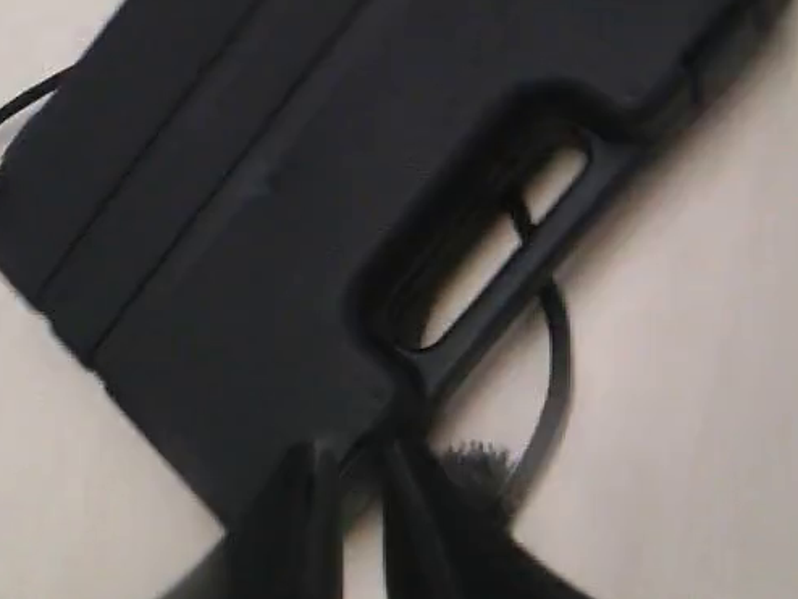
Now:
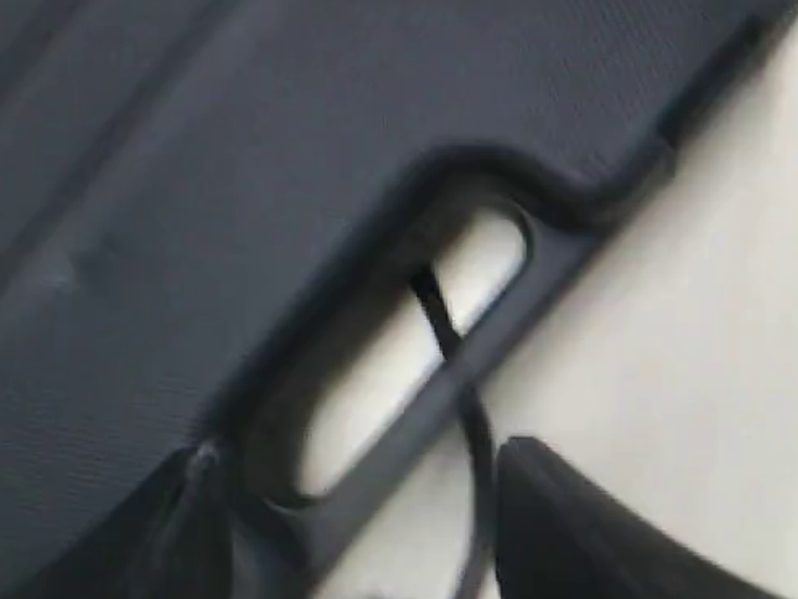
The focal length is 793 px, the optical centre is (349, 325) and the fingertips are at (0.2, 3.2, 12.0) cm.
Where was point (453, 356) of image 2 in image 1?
[530, 240]
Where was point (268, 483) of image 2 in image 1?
[401, 342]
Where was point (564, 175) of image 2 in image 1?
[611, 97]
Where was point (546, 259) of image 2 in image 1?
[602, 166]
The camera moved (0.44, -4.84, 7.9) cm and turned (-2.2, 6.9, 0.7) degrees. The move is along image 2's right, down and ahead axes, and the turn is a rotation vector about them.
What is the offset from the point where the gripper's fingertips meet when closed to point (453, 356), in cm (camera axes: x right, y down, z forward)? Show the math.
Same point in image 1: (530, 240)
Lens distortion: small
With the camera's turn undone = (530, 240) rotated by (2.2, -6.9, -0.7) degrees = (431, 209)
Disparity in y = 209 - 356 = -147 px
Pixels from centre = 209 - 325 = -116 px
Depth = (focal length * move down - pixels from centre * move ahead) / disparity = (793 * (-4.84) - (-116) * 7.9) / (-147) = (-3838.12 - (-916.4)) / (-147) = -2921.72 / (-147) = 19.9 cm
Right of the camera = (x - centre x) * depth / focal length = (453 - 349) * 19.9 / 793 = 2.6 cm
Down from the camera = (y - centre y) * depth / focal length = (356 - 325) * 19.9 / 793 = 0.8 cm
From the fingertips = (right, down, depth) - fingertips = (2.6, 0.8, 19.9) - (0.2, 3.2, 12.0) = (2.4, -2.4, 7.9) cm
Is that point where the fingertips would close? no
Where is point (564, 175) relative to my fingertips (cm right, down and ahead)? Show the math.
Same point in image 1: (611, 97)
Lens distortion: small
With the camera's turn undone = (611, 97) rotated by (2.2, -6.9, -0.7) degrees = (508, 69)
Disparity in y = 69 - 175 = -106 px
Pixels from centre = 69 - 325 = -256 px
Depth = (focal length * move down - pixels from centre * move ahead) / disparity = (793 * (-4.84) - (-256) * 7.9) / (-106) = (-3838.12 - (-2022.4)) / (-106) = -1815.72 / (-106) = 17.1 cm
Right of the camera = (x - centre x) * depth / focal length = (564 - 349) * 17.1 / 793 = 4.6 cm
Down from the camera = (y - centre y) * depth / focal length = (175 - 325) * 17.1 / 793 = -3.2 cm
From the fingertips = (right, down, depth) - fingertips = (4.6, -3.2, 17.1) - (0.2, 3.2, 12.0) = (4.4, -6.4, 5.1) cm
Is that point where the fingertips would close? no
